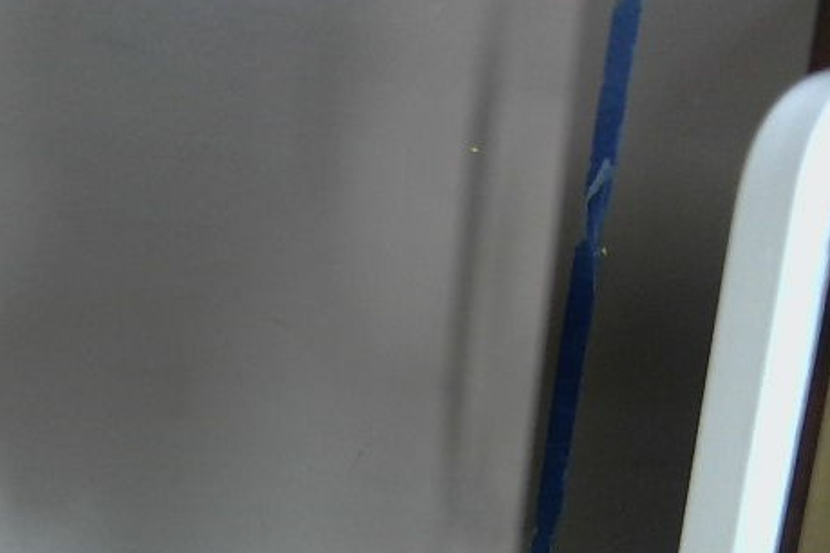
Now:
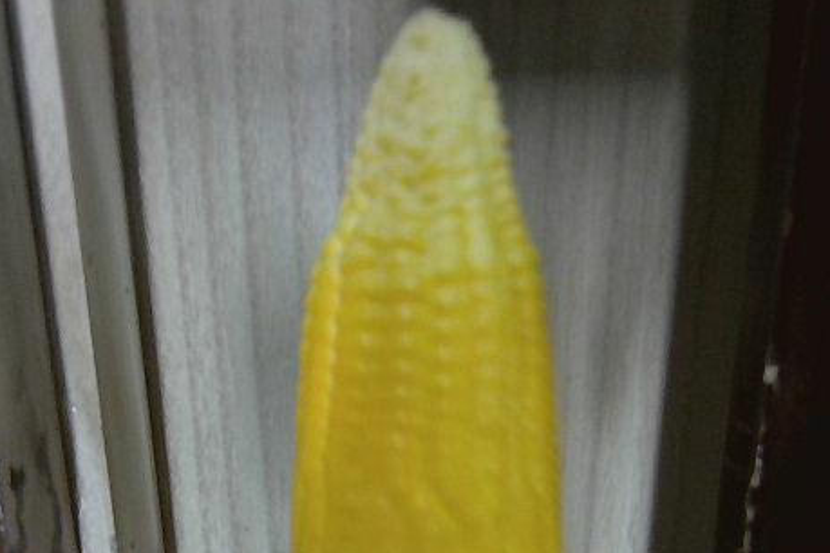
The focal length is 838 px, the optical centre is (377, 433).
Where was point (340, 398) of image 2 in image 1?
out of view
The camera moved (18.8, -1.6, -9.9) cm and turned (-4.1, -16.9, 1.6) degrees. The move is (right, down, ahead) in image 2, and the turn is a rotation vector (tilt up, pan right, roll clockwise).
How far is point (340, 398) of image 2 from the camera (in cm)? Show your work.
In image 1: out of view, so can't triangulate
Depth ≈ 14.9 cm
